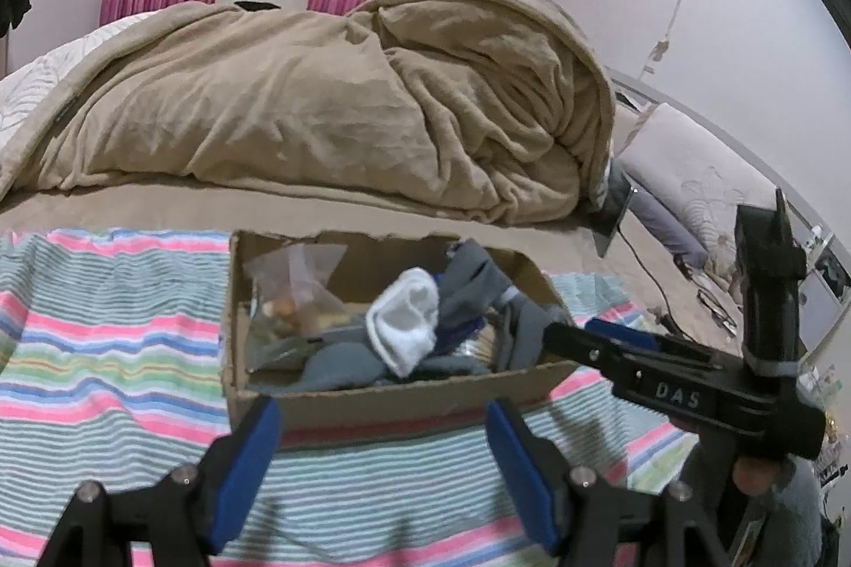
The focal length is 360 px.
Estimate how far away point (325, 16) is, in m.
0.51
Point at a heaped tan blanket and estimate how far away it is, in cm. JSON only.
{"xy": [324, 98], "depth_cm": 38.7}
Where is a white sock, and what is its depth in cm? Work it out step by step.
Position in the image: (405, 319)
Endpoints: (376, 353), (438, 291)
Apparent span = sqrt((438 - 376)**2 + (353 - 291)**2) = 88 px
Real span ~ 4.8 cm
Depth = focal length * real span / apparent span = 360 * 4.8 / 88 = 19.6 cm
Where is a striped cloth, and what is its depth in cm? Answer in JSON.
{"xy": [90, 356], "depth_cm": 20.3}
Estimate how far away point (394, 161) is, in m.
0.44
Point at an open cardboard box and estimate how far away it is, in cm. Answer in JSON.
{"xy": [384, 398], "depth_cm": 18.7}
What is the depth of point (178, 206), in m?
0.36
